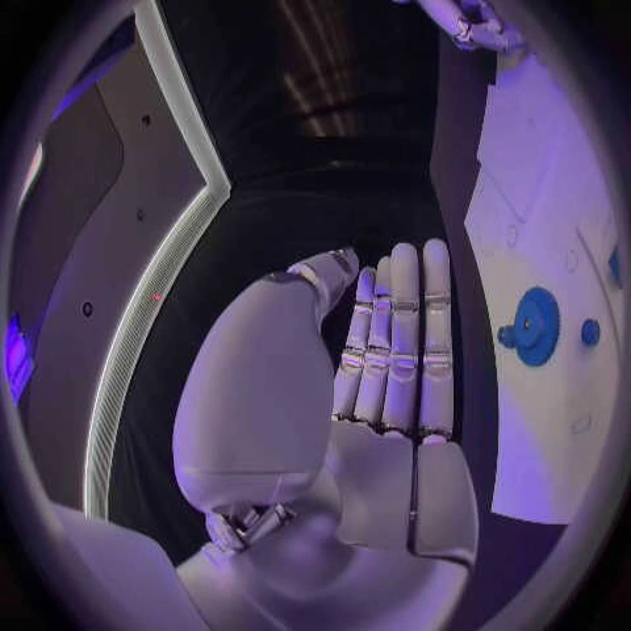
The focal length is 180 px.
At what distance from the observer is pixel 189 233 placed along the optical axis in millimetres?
1129

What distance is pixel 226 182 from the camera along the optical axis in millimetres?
1256

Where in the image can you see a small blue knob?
[589,333]

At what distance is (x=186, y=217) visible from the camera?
3.516 feet
